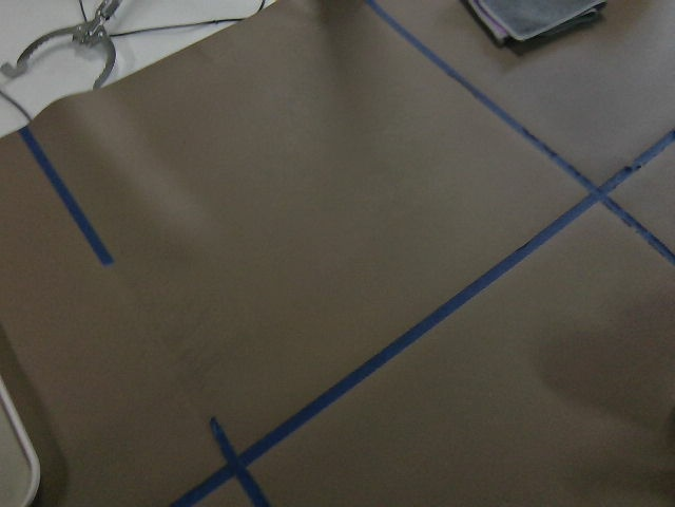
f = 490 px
Q: farther from camera: pixel (83, 144) or pixel (233, 308)?
A: Pixel (83, 144).
Q: Range to pixel (294, 470)?
A: 35.7 cm.
Q: How far back from the lens is pixel (140, 486)?
A: 35.1 cm.
